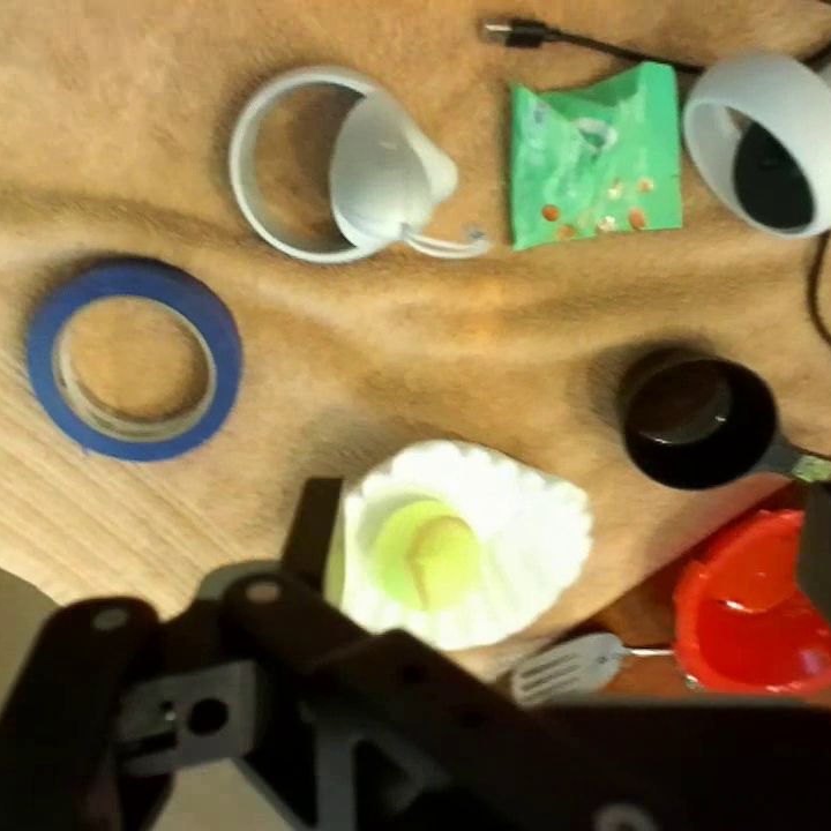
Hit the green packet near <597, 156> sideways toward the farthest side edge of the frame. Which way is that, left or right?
left
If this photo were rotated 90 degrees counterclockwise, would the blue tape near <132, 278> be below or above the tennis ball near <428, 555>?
below
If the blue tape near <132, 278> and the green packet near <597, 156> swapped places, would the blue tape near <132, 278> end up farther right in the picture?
yes
